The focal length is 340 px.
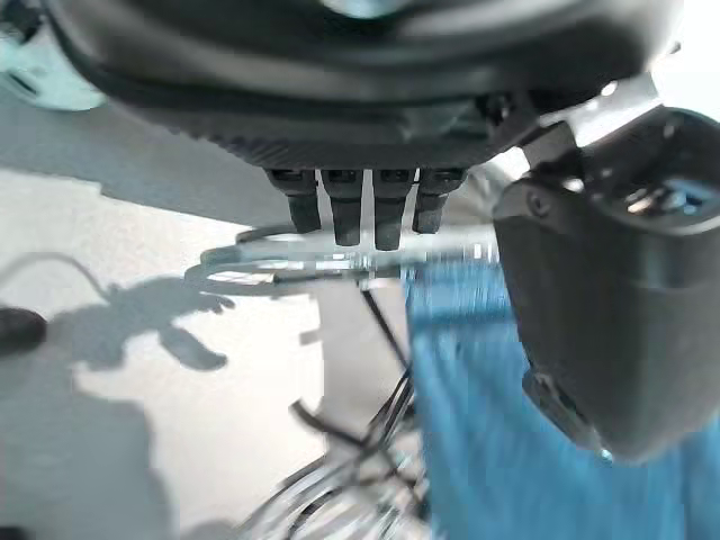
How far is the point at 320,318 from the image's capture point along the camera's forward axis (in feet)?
2.181

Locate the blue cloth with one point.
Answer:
(529, 428)

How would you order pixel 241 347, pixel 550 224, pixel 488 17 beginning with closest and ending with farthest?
pixel 488 17 < pixel 550 224 < pixel 241 347

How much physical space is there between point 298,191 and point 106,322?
51.9 centimetres

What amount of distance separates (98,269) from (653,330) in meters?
0.621

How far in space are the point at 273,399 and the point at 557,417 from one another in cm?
59.5

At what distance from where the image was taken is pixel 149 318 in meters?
0.526

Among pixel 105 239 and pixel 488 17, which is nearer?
pixel 488 17

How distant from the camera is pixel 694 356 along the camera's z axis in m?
0.071

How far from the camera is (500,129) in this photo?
6.2cm

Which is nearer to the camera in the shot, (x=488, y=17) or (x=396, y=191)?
(x=488, y=17)

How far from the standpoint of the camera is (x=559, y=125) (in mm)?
62

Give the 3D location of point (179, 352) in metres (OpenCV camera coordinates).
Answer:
(-0.317, 0.112, 0.549)

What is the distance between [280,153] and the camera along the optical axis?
0.248 ft

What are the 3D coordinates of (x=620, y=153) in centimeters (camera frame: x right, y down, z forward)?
(4.4, -2.3, 6.2)

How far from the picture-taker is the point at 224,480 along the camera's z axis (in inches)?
23.13

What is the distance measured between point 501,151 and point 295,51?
4.3 centimetres

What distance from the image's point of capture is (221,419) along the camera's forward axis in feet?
1.913
